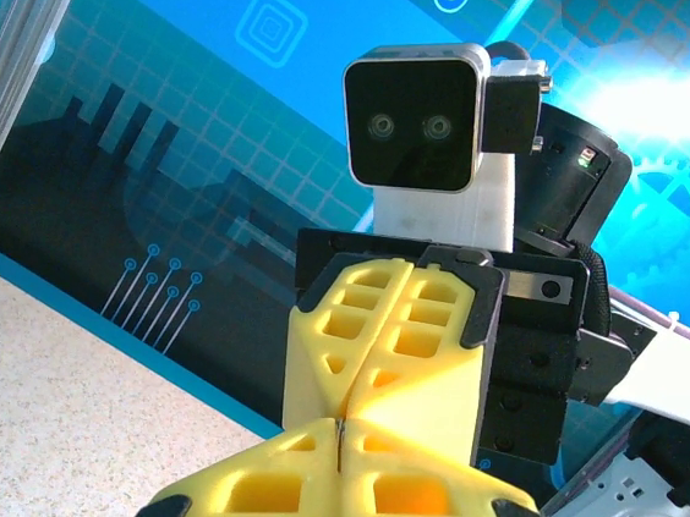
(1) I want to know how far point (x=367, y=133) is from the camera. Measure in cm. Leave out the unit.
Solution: 16.2
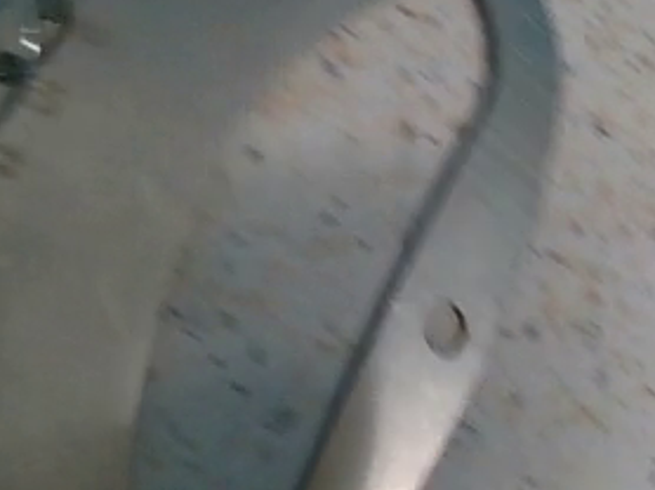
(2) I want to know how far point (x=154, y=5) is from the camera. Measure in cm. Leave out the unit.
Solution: 12.9
